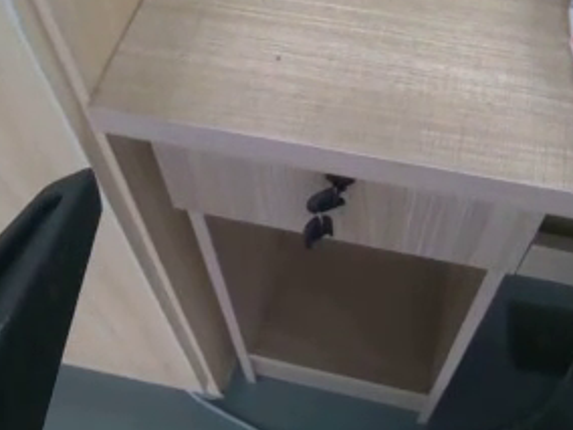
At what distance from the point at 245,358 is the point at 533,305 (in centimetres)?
50.7

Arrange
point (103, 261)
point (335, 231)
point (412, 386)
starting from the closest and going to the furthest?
point (335, 231), point (103, 261), point (412, 386)

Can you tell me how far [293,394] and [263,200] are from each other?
626 mm

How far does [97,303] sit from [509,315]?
2.274ft

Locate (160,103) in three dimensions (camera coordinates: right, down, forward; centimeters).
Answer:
(-8.7, -7.6, 45.1)

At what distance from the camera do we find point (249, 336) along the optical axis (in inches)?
36.99

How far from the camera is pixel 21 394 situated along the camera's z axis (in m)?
0.093

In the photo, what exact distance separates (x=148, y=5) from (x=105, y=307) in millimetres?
385

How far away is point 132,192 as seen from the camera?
0.556 m

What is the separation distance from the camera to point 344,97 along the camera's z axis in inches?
17.68

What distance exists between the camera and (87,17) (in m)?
0.435

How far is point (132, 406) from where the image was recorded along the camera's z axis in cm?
107.5

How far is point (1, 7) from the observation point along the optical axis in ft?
1.208

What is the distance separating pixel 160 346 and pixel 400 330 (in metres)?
0.361

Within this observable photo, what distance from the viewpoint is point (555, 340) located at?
1.087 metres

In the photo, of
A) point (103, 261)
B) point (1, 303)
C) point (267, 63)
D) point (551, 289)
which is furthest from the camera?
point (551, 289)

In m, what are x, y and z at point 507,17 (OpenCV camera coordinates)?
(0.162, -0.145, 0.486)

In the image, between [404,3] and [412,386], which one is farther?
[412,386]

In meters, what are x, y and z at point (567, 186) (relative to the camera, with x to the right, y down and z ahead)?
(0.173, -0.017, 0.408)

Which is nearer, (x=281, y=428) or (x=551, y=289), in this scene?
(x=281, y=428)

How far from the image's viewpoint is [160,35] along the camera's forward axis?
1.593 ft

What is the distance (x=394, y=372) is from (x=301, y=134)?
610 mm

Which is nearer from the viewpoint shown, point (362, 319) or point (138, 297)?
point (138, 297)
